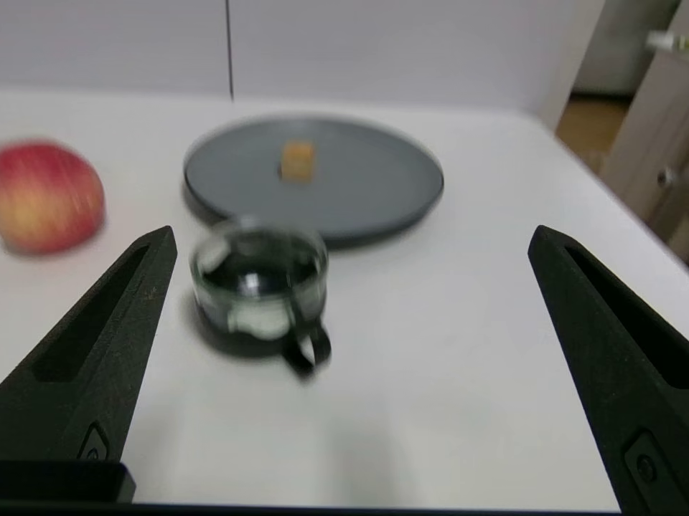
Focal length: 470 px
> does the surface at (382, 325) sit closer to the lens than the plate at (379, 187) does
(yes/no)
Yes.
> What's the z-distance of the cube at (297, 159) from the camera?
16.3 inches.
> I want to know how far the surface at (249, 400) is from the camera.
9.4 inches.
